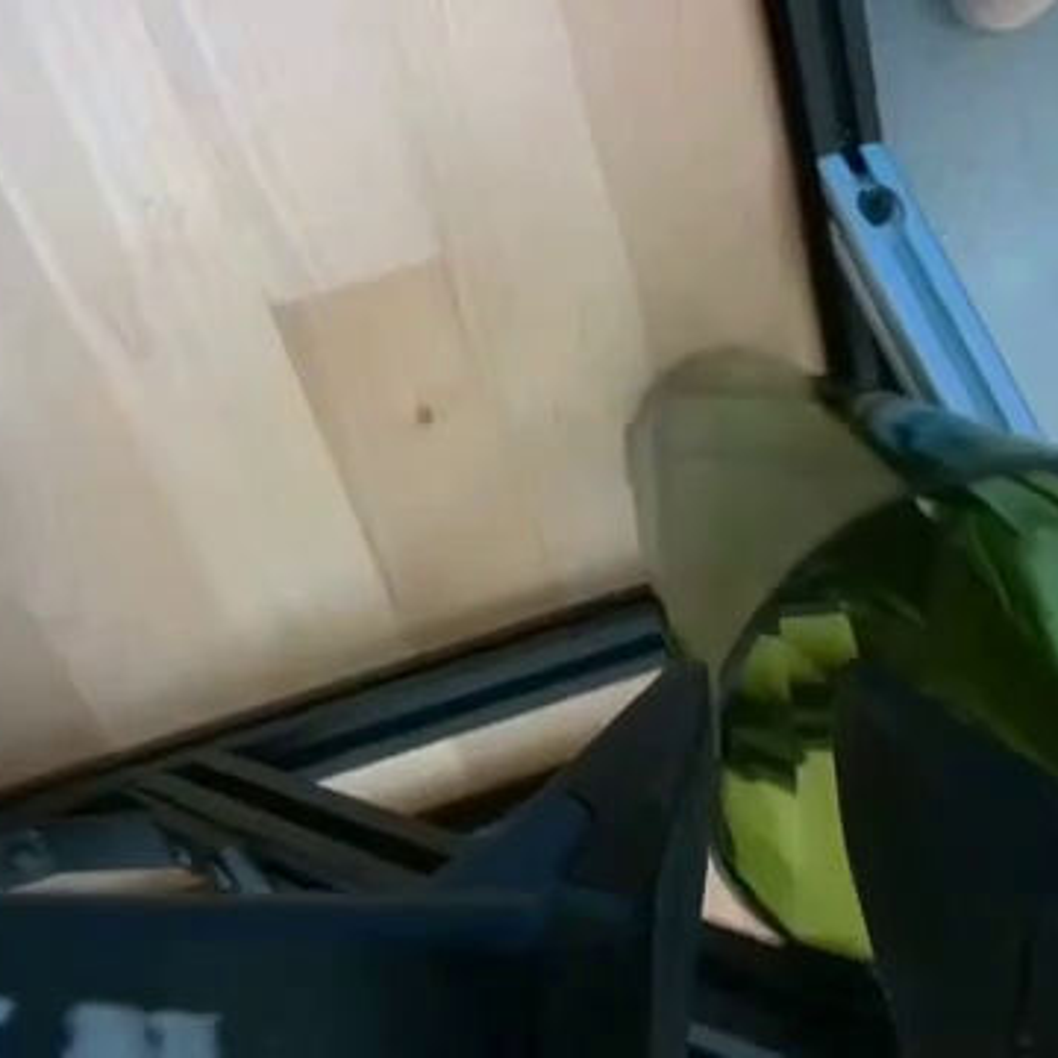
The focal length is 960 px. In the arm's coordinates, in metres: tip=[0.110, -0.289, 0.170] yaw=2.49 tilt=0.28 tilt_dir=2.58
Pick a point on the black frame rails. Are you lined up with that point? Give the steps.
Black frame rails: at (900, 265)
Where the gripper would land: (537, 413)
Error right in the picture ≈ 0.097 m
Error up in the picture ≈ 0.041 m
Picture right, in the arm's axes = (cos(yaw), sin(yaw)) = (cos(2.49), sin(2.49)) = (-0.795, 0.606)
Picture up, in the arm's axes = (-sin(yaw), cos(yaw)) = (-0.606, -0.795)
Move = error right × picture right + error up × picture up = 0.097 × (-0.795, 0.606) + 0.041 × (-0.606, -0.795) = (-0.102, 0.026) m
New position = tip + move = (0.110, -0.289) + (-0.102, 0.026) = (0.008, -0.263) m
Length of the move = √((-0.102)² + 0.026²) = 0.105 m
Lined up (within 0.02 m)? 0.105 ≥ 0.02, so no
